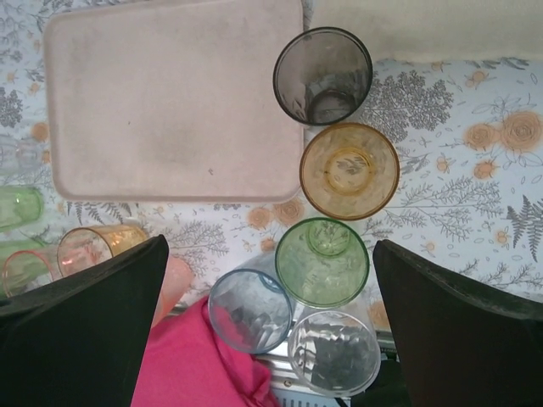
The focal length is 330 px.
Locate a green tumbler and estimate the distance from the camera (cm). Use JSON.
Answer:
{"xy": [321, 260], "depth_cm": 30.1}

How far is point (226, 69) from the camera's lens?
43.4 centimetres

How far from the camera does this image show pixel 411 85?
0.391m

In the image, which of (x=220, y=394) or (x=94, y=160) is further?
(x=94, y=160)

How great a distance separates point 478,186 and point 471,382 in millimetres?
370

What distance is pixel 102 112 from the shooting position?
48.1cm

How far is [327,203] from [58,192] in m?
0.440

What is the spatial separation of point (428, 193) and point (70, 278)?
391 millimetres

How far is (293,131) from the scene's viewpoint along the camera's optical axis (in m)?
0.423

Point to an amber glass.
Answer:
(348, 170)

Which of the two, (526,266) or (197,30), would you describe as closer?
(526,266)

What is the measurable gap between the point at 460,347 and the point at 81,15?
1.936 feet

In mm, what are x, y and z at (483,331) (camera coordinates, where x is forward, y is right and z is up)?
(72, 46, -28)

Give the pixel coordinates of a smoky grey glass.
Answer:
(321, 76)

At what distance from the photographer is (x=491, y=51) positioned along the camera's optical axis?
1.006ft

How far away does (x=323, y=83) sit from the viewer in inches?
14.76

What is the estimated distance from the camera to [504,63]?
0.368 m

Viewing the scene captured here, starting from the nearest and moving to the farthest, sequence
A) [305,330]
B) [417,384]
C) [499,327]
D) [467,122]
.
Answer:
1. [499,327]
2. [417,384]
3. [305,330]
4. [467,122]

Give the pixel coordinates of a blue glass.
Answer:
(249, 310)

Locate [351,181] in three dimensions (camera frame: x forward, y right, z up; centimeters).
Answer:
(29.1, 6.8, 1.8)

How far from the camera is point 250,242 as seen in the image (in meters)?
0.453
